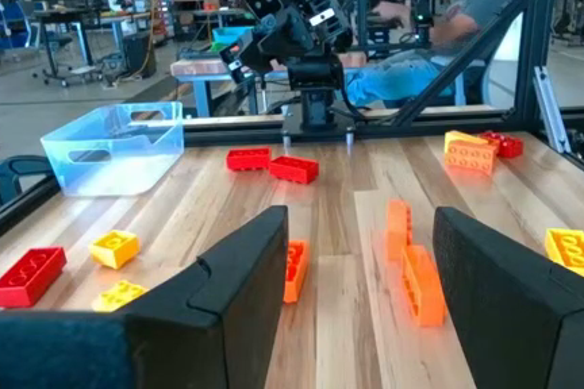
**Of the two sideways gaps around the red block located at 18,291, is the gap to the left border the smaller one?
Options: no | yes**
yes

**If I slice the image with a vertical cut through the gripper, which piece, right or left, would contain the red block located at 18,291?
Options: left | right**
left

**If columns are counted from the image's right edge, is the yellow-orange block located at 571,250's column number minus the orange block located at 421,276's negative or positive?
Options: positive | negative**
negative

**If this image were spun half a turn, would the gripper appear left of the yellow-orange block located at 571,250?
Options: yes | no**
no

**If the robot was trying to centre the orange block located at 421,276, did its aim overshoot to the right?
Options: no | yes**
no

